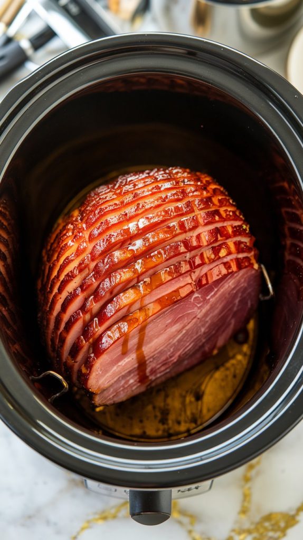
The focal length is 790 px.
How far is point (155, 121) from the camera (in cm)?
84.6
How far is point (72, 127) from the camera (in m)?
0.804
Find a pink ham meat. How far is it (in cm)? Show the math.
Position in the image: (144, 280)
Opposite edges: (62, 373), (226, 193)
Apparent size = sqrt((226 - 62)^2 + (373 - 193)^2) = 244 px
True size ≈ 23.8 cm
Depth = focal length * true size / apparent size = 790 * 23.8 / 244 = 77.1 cm
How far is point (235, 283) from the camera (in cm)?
80.4
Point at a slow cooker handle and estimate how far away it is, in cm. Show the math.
Position in the image: (150, 506)
Opposite edges: (130, 507), (171, 505)
Apparent size = sqrt((171 - 130)^2 + (507 - 505)^2) = 41 px
True size ≈ 3.6 cm
Depth = focal length * true size / apparent size = 790 * 3.6 / 41 = 69.4 cm
